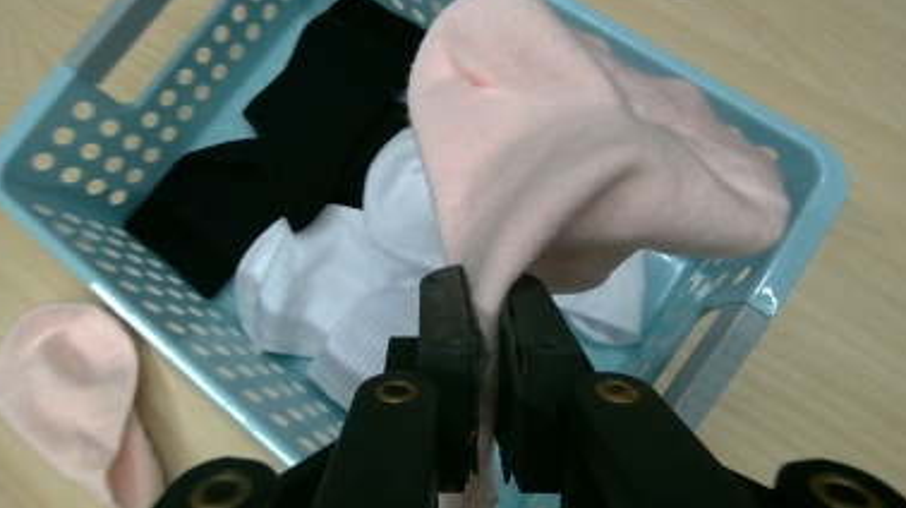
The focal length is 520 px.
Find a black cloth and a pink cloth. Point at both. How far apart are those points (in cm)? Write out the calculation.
Black cloth: pixel (327, 116), depth: about 27.9 cm
Pink cloth: pixel (63, 379), depth: about 27.1 cm
Difference across the image: about 19.6 cm
Depth difference = 27.9 - 27.1 = 0.8 cm
Total distance = sqrt(difference across the image^2 + depth difference^2) = sqrt(19.6^2 + 0.8^2) = 19.6 cm
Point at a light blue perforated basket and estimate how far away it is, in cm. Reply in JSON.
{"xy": [87, 149], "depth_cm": 25.6}
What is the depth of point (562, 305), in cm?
24.2
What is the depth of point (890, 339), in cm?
24.6
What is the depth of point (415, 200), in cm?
25.6
